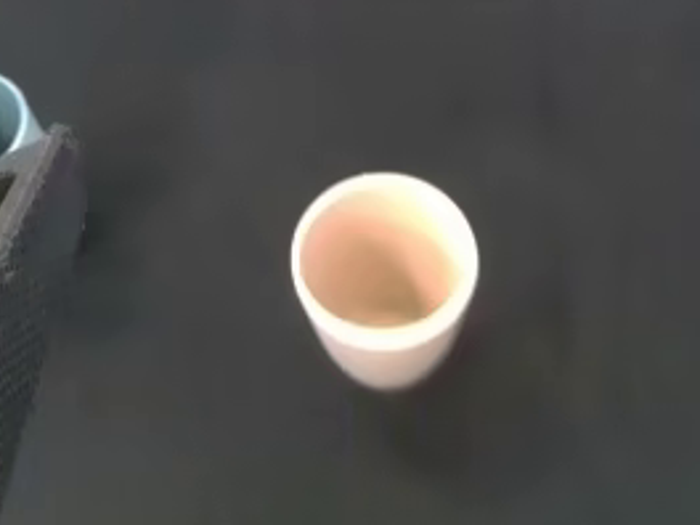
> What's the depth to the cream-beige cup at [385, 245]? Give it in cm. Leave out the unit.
40.7
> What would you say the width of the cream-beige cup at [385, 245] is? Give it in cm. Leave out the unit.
8.4
